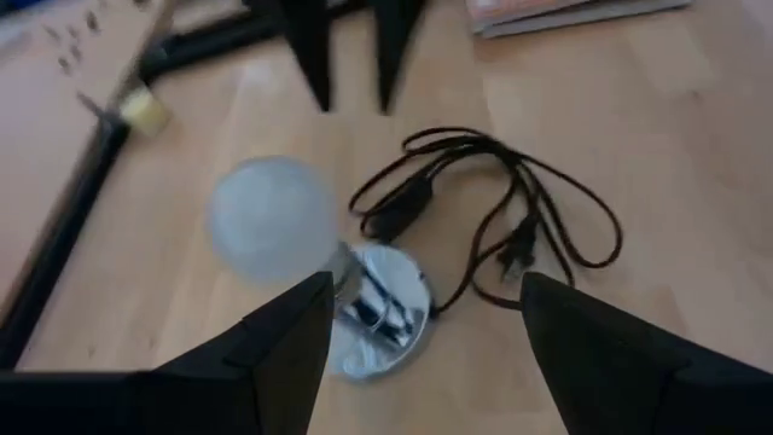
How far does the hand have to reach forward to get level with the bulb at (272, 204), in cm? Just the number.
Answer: 5.9
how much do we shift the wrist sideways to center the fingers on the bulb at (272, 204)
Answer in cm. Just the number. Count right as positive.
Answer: -5.9
